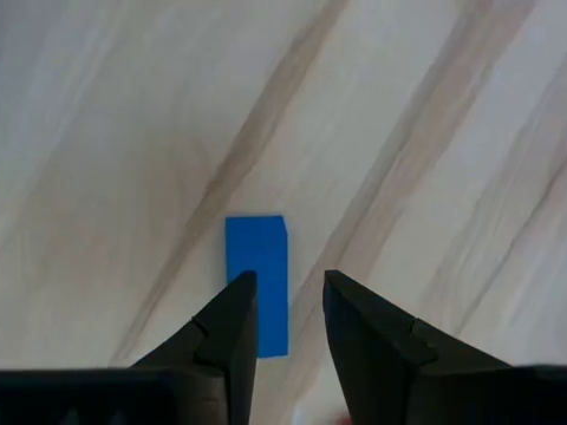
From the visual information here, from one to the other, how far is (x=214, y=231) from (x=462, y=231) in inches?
3.94

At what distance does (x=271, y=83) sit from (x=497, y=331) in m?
0.142

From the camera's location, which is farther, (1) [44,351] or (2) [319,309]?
(2) [319,309]

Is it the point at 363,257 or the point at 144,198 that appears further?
the point at 363,257

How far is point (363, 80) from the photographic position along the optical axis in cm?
13.8

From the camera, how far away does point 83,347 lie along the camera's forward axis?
0.390 feet

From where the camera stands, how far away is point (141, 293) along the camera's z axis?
12.3 centimetres

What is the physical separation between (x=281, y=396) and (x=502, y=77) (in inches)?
5.90

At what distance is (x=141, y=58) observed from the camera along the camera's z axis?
115mm

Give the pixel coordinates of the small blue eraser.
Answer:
(264,281)

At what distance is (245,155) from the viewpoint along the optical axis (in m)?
0.128

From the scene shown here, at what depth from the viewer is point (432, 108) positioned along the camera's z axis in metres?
0.148

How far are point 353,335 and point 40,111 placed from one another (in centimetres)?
10.7

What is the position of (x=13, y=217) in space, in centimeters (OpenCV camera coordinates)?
(-8.2, 0.2, 10.9)

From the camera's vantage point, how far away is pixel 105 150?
115mm

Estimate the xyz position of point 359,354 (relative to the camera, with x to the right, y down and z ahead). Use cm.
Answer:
(1.5, 2.9, 7.9)

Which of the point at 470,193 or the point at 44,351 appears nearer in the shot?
the point at 44,351

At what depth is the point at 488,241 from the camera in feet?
0.537
